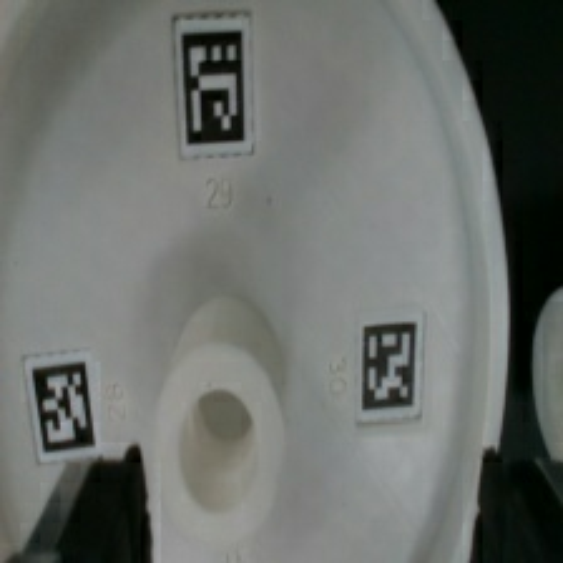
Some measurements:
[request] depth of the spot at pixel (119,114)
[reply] Close to 5.1in.
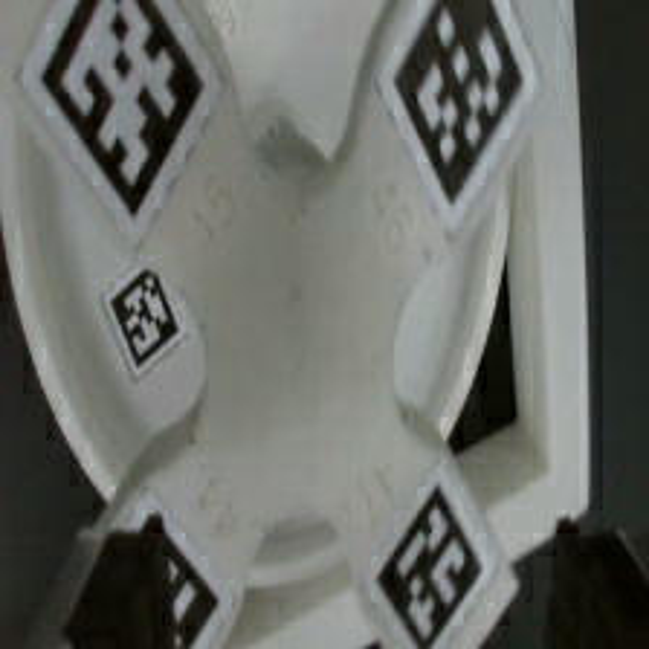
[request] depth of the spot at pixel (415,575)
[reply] Close to 4.4in.
